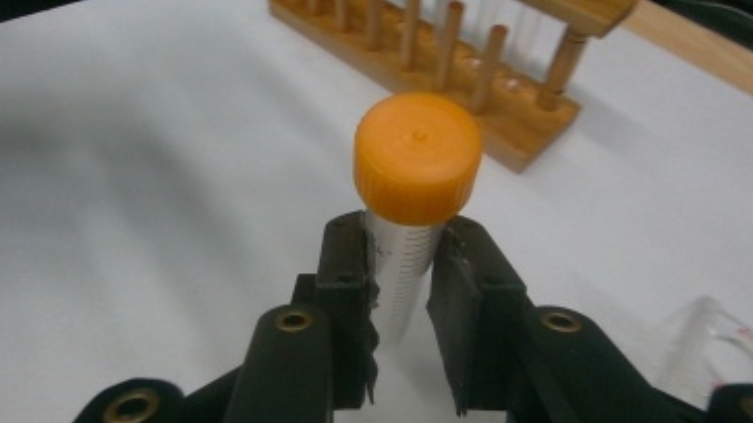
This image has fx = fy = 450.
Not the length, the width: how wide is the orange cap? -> Approx. 1.6cm.
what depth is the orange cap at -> Approx. 5.8cm.
